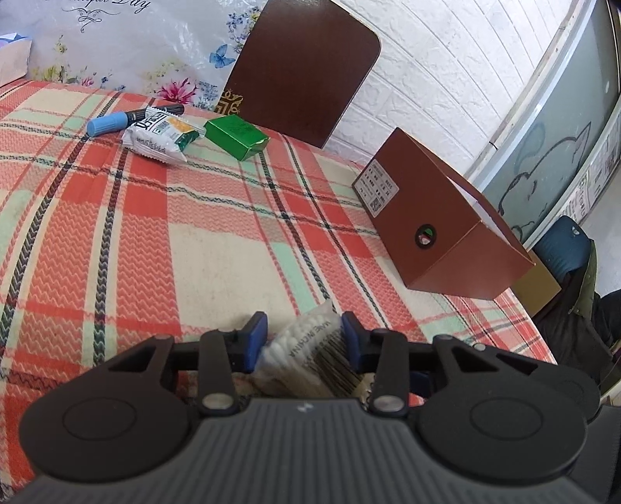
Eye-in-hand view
Now find how far pixel (274, 99) is from pixel (495, 72).
(1) 2.58 meters
(2) 0.57 meters
(3) 5.52 meters
(4) 1.21 meters
Answer: (2)
what is distance of pixel (425, 41) to the camera
(1) 0.41 meters
(2) 0.04 meters
(3) 0.09 meters
(4) 0.20 meters
Answer: (1)
Estimate the camera's range to pixel (139, 215).
(1) 0.08 meters
(2) 0.36 meters
(3) 0.17 meters
(4) 0.04 meters
Answer: (3)
Does pixel (495, 72) or pixel (151, 221) sit farther from the camera?
(1) pixel (151, 221)
(2) pixel (495, 72)
Answer: (2)
What's the depth to pixel (266, 210)?
(1) 0.46 meters
(2) 0.25 meters
Answer: (2)
